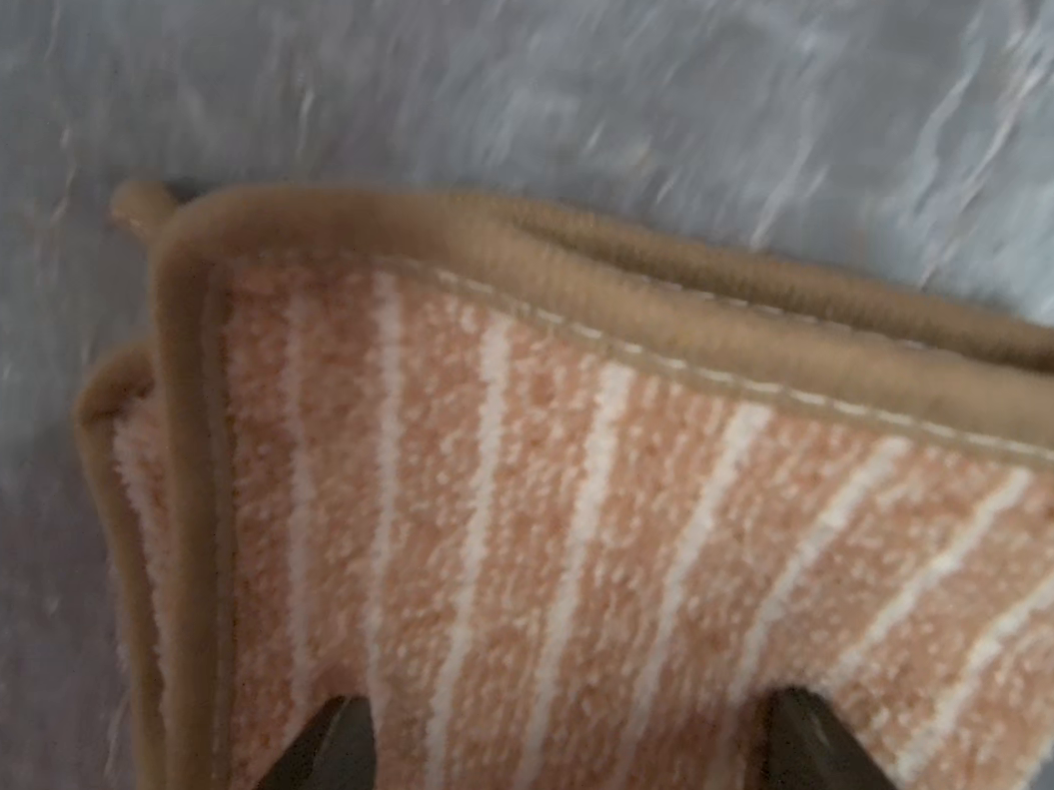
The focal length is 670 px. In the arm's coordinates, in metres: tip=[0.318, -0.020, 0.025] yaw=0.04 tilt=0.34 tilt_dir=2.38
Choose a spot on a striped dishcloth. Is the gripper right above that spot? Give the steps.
Striped dishcloth: at (655, 578)
Where the gripper would land: (576, 708)
Error right in the picture ≈ 0.011 m
Error up in the picture ≈ 0.021 m
Picture right, in the arm's axes = (cos(yaw), sin(yaw)) = (cos(0.04), sin(0.04)) = (0.999, 0.040)
Picture up, in the arm's axes = (-sin(yaw), cos(yaw)) = (-0.040, 0.999)
Move = error right × picture right + error up × picture up = 0.011 × (0.999, 0.040) + 0.021 × (-0.040, 0.999) = (0.010, 0.021) m
New position = tip + move = (0.318, -0.020) + (0.010, 0.021) = (0.328, 0.001) m
Length of the move = √(0.010² + 0.021²) = 0.023 m
Lined up (within 0.02 m)? 0.023 ≥ 0.02, so no
